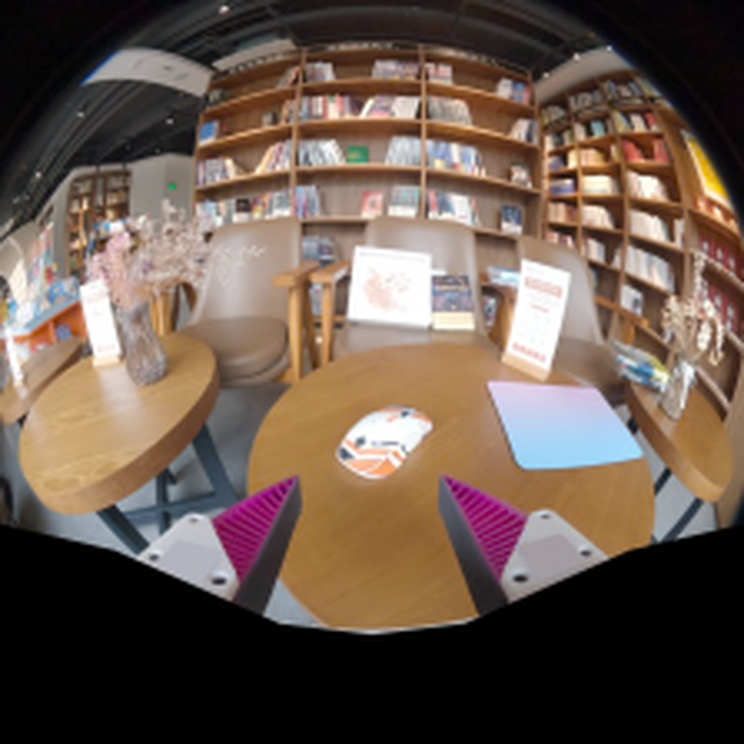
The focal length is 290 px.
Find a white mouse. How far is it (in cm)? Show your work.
Location: (376, 446)
Edge pixels: (365, 420), (405, 459)
Apparent size = √((405 − 365)² + (459 − 420)²) = 56 px
Actual size ≈ 6.3 cm
Depth = focal length × actual size / apparent size = 290 × 6.3 / 56 = 32.6 cm
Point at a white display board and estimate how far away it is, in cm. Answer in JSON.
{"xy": [543, 290], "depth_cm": 45.5}
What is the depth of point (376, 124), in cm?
139.2
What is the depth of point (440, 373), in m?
0.503
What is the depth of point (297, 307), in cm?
84.3
